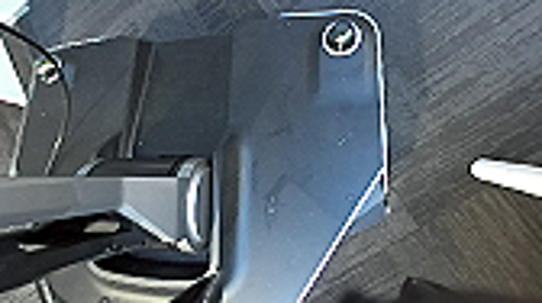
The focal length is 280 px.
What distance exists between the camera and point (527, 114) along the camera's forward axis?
0.59 metres

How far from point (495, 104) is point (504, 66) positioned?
8.8 cm

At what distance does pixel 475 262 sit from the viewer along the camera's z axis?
0.60 m

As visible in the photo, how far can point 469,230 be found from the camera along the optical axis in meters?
0.60

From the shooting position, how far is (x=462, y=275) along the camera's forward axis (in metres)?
0.60

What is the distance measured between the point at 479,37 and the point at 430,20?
10.8 centimetres

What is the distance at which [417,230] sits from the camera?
2.053 ft

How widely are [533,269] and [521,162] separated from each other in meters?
0.22

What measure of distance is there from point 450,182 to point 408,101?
202 mm

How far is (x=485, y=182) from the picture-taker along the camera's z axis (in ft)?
1.98

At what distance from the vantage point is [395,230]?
63.6 cm

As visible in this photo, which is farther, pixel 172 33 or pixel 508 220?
pixel 172 33

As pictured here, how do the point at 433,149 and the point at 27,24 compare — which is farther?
the point at 27,24

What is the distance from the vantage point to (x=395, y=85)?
25.84 inches

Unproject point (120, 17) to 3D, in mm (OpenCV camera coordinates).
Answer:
(-429, -412, 844)

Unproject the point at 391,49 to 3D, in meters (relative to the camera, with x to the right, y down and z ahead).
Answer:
(0.304, -0.247, 0.664)

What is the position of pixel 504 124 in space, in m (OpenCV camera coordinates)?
(0.521, -0.065, 0.602)

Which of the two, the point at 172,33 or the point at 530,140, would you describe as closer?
the point at 530,140

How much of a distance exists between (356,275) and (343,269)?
0.03 m

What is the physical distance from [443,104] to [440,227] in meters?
0.27

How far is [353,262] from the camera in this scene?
2.135ft
